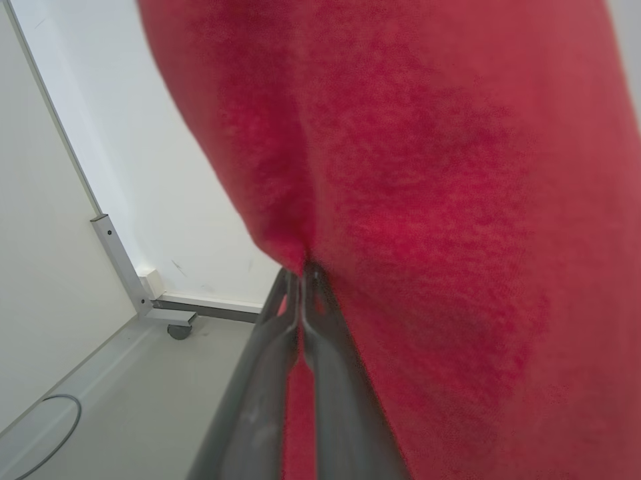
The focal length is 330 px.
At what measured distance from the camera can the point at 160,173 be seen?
785 millimetres

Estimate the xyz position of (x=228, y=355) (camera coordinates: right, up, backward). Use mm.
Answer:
(-231, -289, -790)

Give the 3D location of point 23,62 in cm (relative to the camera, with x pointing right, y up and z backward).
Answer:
(-61.5, 36.9, -66.4)

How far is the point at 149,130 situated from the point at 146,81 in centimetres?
10.1

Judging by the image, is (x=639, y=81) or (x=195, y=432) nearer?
(x=639, y=81)

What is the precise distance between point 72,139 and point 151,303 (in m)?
0.477

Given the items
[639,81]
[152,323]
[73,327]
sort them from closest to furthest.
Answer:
[639,81] → [73,327] → [152,323]

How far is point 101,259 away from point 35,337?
22.4cm

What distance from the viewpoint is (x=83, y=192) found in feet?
2.537

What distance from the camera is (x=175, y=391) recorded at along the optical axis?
0.718 m

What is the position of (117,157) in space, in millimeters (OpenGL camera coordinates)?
(-508, 206, -816)

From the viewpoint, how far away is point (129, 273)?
33.34 inches

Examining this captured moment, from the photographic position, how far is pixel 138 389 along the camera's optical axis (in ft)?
2.435

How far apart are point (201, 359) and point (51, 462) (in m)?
0.351

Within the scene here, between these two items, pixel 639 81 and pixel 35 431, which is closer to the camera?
pixel 639 81

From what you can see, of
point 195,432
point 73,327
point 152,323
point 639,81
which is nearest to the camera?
point 639,81

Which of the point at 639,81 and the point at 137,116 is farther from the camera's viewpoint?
the point at 137,116

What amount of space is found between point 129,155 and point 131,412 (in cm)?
60.4

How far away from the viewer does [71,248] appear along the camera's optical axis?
29.15 inches

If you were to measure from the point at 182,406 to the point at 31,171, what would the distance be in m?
0.595

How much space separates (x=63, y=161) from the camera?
734 millimetres

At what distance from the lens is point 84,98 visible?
77.3cm

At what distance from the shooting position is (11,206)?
0.636m
